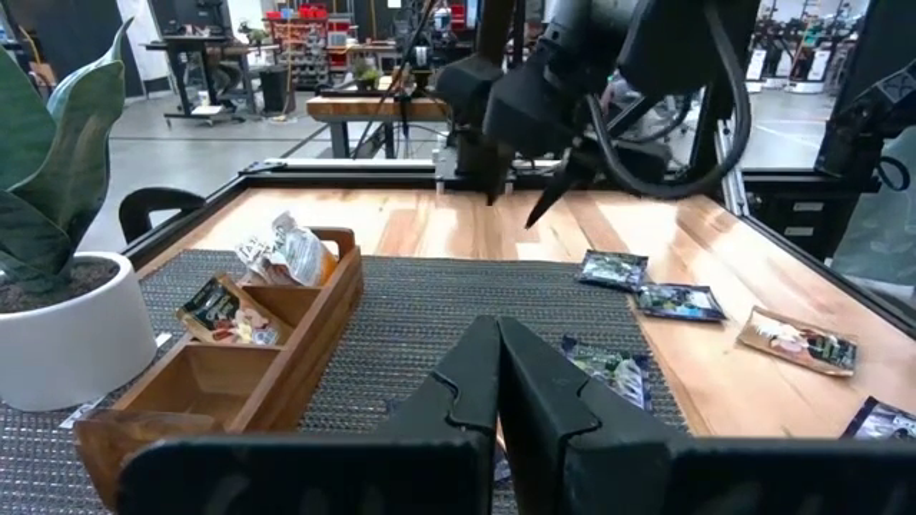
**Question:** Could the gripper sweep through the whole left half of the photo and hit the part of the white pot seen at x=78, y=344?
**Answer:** yes

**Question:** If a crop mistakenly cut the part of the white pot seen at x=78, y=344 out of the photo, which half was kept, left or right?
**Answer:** right

